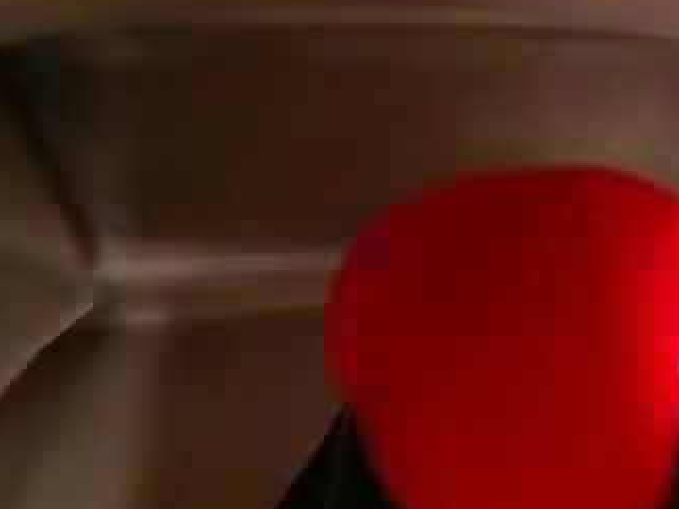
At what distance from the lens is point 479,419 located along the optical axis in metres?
0.066

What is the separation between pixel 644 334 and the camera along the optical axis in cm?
6.7

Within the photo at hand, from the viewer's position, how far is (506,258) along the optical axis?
0.071m

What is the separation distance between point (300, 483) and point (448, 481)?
0.013 m

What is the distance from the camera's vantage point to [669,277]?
2.77 inches

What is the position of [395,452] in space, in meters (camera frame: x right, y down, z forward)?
(0.005, 0.017, 0.067)

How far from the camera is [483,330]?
0.069 metres

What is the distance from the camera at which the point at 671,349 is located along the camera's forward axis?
68 millimetres

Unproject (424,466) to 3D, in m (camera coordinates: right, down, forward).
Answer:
(0.007, 0.017, 0.066)

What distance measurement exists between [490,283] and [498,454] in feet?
0.049

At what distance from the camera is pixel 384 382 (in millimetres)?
70

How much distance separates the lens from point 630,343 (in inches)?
2.62

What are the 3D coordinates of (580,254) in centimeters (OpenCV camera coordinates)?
(2.1, 0.0, 7.0)

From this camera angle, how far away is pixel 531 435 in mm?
64

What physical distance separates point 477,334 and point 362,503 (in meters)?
0.017
